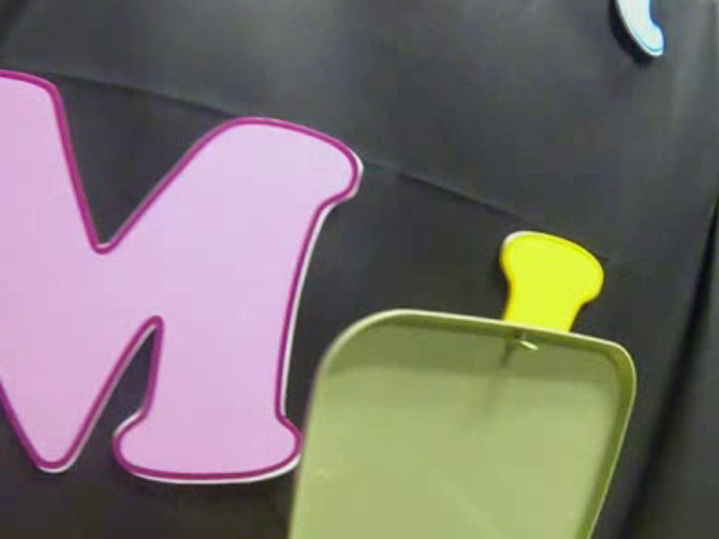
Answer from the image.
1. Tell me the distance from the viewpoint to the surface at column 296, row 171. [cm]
46.0 cm
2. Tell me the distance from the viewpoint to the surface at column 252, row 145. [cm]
44.2 cm
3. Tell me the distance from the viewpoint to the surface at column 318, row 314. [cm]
46.8 cm
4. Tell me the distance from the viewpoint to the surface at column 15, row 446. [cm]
35.7 cm
